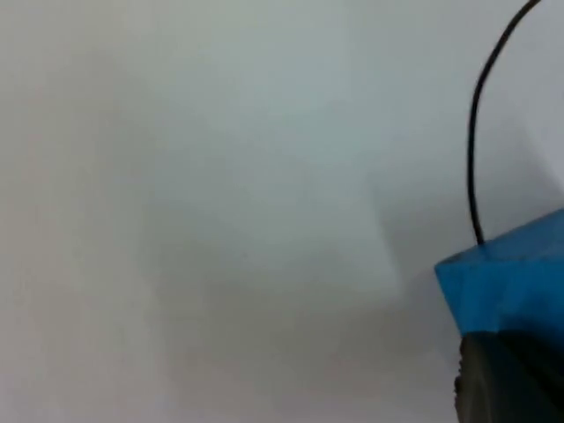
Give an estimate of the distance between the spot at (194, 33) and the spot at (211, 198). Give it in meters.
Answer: approximately 0.046 meters
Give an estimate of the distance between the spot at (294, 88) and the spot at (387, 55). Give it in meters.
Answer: approximately 0.031 meters
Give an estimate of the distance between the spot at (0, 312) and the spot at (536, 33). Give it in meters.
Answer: approximately 0.175 meters
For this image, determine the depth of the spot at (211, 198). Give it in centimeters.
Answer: approximately 14.4 centimeters
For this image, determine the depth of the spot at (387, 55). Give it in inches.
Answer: approximately 6.3 inches
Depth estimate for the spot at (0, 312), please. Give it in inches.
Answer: approximately 5.1 inches
